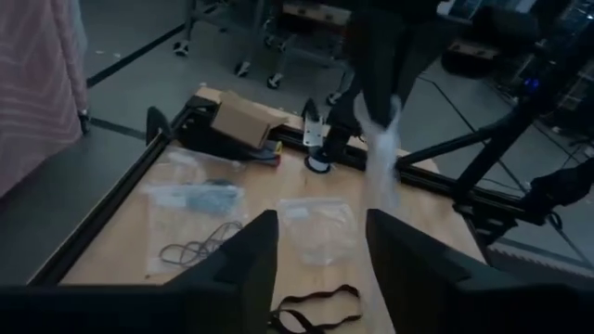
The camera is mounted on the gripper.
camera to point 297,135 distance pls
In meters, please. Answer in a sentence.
It's 0.789 meters away.
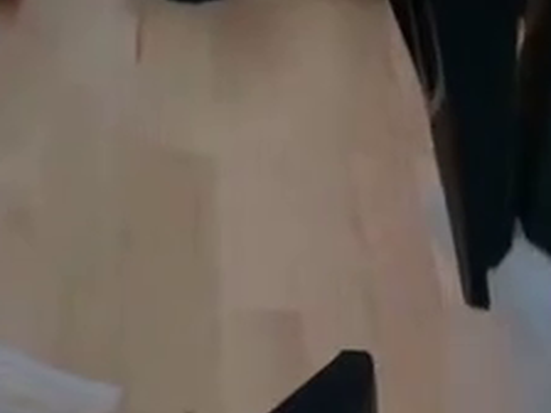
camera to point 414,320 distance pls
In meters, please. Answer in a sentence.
It's 0.430 meters away.
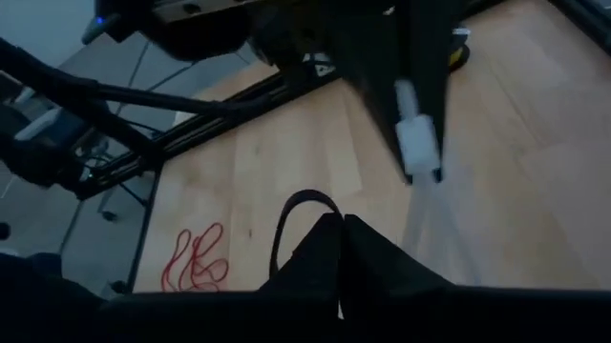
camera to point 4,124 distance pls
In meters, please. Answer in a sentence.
It's 1.590 meters away.
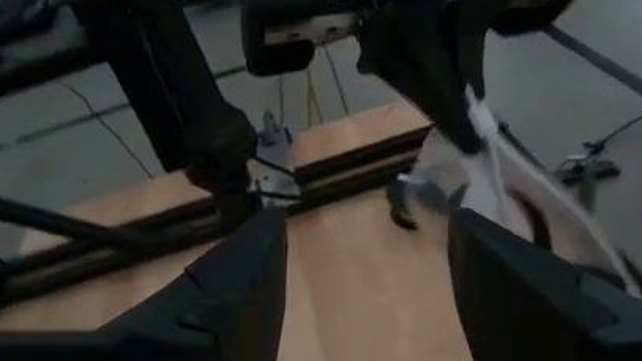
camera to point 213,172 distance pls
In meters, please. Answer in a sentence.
It's 0.628 meters away.
